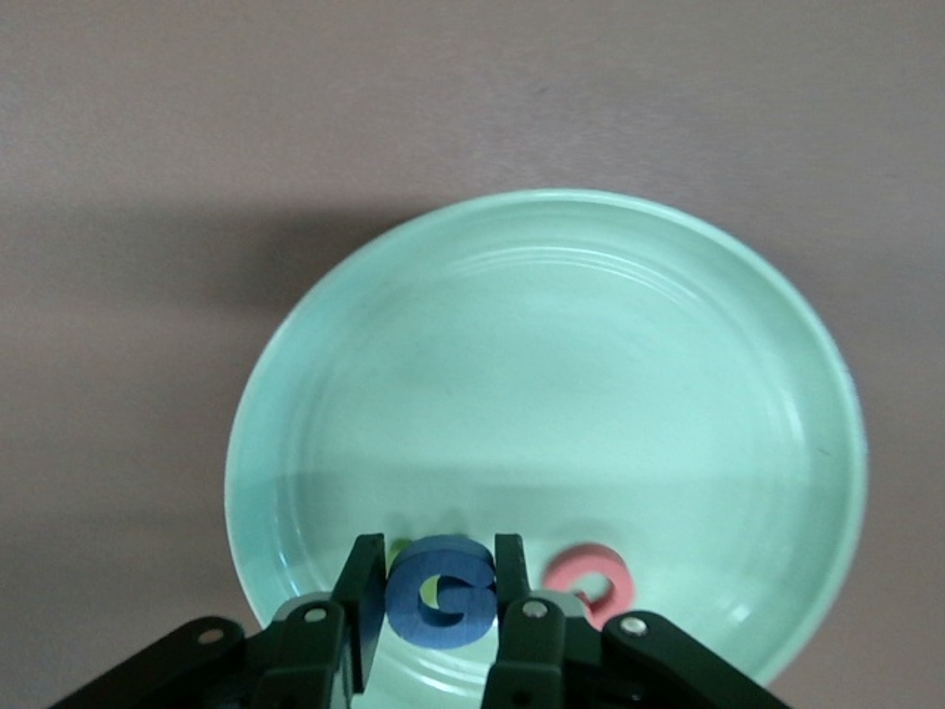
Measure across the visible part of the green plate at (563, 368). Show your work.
Physical size ≈ 18.7 cm
Edge pixels: (247, 385), (864, 458)
Size in pixels = √((864 - 247)² + (458 - 385)²) = 621 px
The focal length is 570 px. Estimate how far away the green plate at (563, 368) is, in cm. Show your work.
Depth = focal length × physical size / size in pixels = 570 × 18.7 / 621 = 17.2 cm
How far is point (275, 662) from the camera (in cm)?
10.1
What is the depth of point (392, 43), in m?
0.166
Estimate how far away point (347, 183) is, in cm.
17.5
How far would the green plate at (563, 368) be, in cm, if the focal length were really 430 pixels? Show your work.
Depth = focal length × physical size / size in pixels = 430 × 18.7 / 621 = 12.9 cm
